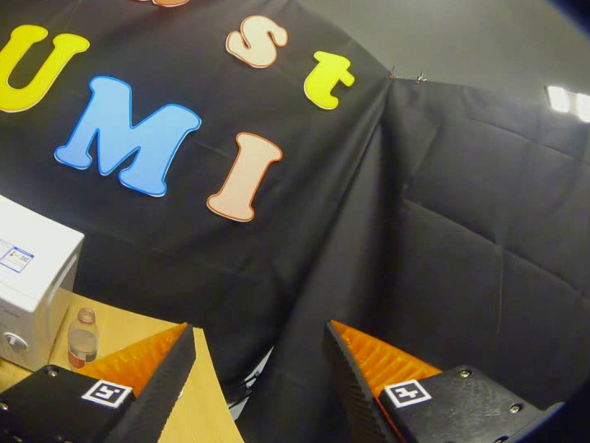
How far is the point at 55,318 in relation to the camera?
0.311m

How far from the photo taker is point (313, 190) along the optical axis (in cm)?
88.2

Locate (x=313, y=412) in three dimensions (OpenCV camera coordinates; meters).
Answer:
(0.080, 0.639, 0.586)

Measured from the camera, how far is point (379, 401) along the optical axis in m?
0.072

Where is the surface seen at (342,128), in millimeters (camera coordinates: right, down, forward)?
(180, -377, 887)

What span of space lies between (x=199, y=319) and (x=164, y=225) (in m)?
0.387

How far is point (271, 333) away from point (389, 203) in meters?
0.669

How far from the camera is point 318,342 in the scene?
26.58 inches

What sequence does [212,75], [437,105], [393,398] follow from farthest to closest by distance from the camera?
[437,105]
[212,75]
[393,398]

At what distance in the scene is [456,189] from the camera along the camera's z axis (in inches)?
26.86

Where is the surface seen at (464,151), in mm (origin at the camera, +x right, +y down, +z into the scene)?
(550, -246, 689)

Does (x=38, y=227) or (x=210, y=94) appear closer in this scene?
(x=38, y=227)

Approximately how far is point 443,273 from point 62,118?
3.599ft

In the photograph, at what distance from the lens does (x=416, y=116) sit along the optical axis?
84.1 cm

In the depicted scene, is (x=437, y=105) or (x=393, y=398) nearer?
(x=393, y=398)

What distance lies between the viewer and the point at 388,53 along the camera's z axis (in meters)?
0.963

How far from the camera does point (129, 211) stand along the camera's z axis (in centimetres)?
59.2

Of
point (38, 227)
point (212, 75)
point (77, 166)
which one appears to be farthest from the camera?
point (212, 75)

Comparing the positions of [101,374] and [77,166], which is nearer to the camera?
[101,374]

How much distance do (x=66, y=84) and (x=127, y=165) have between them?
12.63 inches

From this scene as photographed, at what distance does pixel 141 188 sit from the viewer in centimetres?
59.4

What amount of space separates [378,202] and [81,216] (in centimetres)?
88.0

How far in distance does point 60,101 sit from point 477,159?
1178mm
